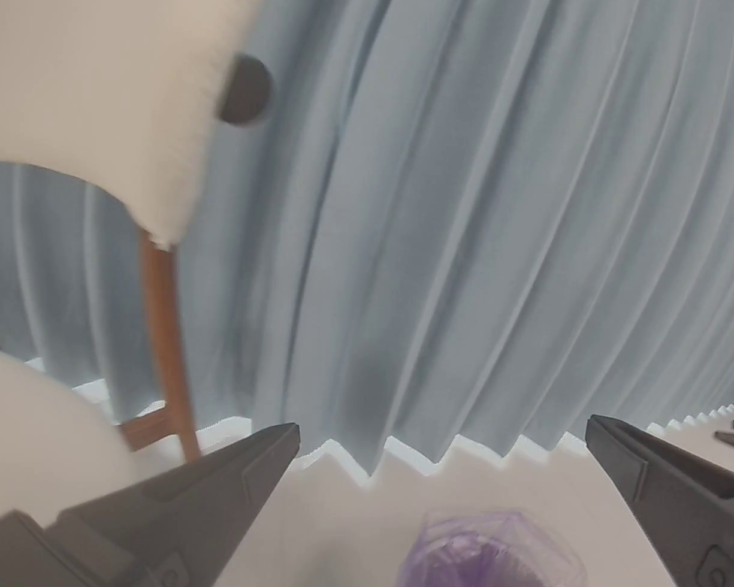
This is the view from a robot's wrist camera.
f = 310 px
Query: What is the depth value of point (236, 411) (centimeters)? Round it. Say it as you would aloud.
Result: seventy-one centimetres
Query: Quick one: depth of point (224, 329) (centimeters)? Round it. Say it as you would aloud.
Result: fifty-eight centimetres
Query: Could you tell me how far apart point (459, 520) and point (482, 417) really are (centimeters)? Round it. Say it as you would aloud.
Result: twenty-eight centimetres
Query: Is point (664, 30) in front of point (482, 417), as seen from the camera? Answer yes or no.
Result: yes
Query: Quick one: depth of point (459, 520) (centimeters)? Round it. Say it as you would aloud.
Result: sixty-two centimetres
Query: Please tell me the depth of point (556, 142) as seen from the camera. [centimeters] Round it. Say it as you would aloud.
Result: forty-four centimetres
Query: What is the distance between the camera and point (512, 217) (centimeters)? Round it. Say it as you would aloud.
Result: fifty-two centimetres
